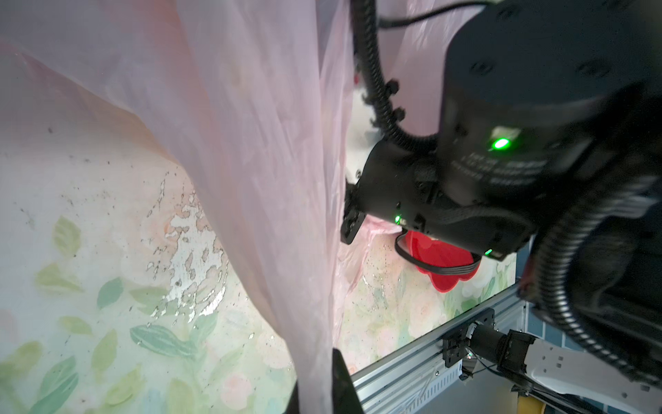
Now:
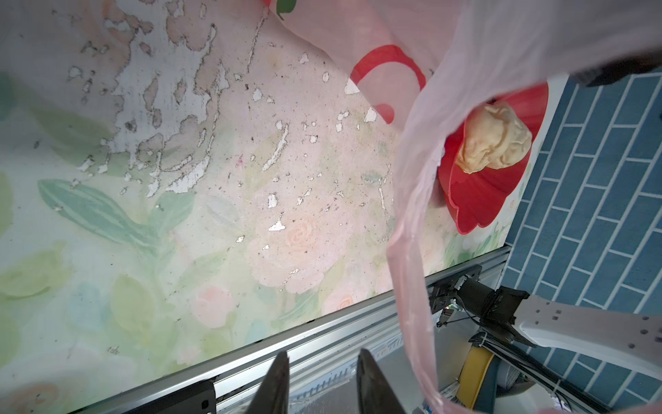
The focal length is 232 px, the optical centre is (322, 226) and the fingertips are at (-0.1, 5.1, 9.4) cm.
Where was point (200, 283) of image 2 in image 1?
[226, 375]
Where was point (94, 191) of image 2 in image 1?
[159, 327]
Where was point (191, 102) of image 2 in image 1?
[212, 258]
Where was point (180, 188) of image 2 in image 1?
[208, 312]
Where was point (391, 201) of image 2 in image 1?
[372, 276]
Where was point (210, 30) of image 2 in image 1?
[220, 216]
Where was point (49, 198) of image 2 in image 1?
[134, 337]
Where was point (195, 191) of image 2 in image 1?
[217, 311]
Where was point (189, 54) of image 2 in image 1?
[209, 233]
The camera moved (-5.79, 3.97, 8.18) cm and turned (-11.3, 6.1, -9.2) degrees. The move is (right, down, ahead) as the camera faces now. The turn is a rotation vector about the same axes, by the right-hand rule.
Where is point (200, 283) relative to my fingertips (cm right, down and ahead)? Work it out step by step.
Same point in image 1: (226, 375)
Lens distortion: small, but non-square pixels can throw off triangulation
Depth ≈ 19.6 cm
Right of the camera ≈ -10.2 cm
Down from the camera ≈ 4.5 cm
Offset = (right, down, depth) - fingertips = (-10.2, 4.5, 19.6) - (-0.1, 5.1, 9.4) = (-10.1, -0.6, 10.2) cm
Between the fingers? no
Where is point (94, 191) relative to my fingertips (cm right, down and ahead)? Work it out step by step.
Same point in image 1: (159, 327)
Lens distortion: small, but non-square pixels can throw off triangulation
Depth ≈ 14.1 cm
Right of the camera = (x - centre x) · depth / focal length = (94 - 322) · 14.1 / 232 = -13.9 cm
Down from the camera = (y - centre y) · depth / focal length = (191 - 226) · 14.1 / 232 = -2.1 cm
Offset = (right, down, depth) - fingertips = (-13.9, -2.1, 14.1) - (-0.1, 5.1, 9.4) = (-13.8, -7.2, 4.7) cm
Between the fingers? no
